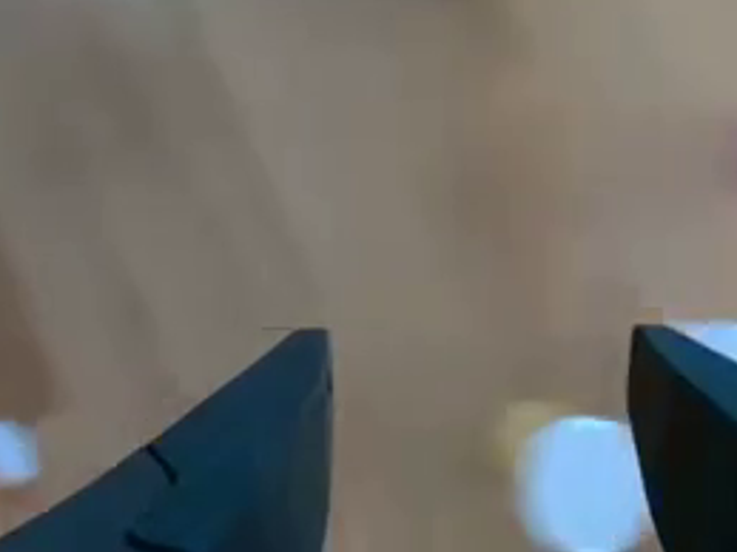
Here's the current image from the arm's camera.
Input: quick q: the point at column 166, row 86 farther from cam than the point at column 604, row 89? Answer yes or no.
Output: Yes
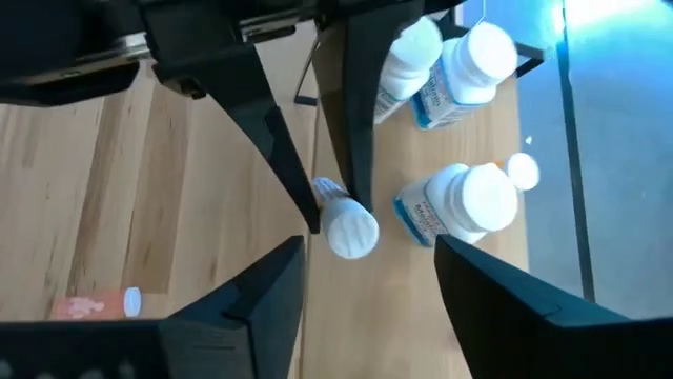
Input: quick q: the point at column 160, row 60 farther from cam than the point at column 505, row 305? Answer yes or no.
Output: Yes
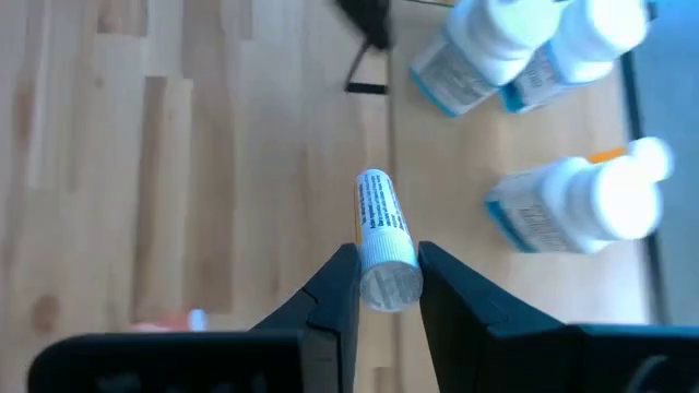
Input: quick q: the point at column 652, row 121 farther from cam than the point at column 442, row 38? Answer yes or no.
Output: Yes
